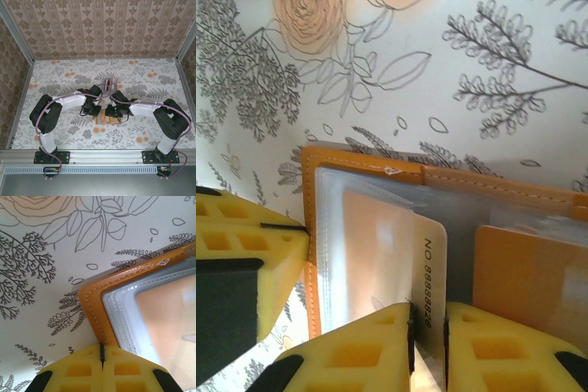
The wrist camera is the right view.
What is the fingertip distance to the white card seen at column 392, row 244?
-> 2.4 centimetres.
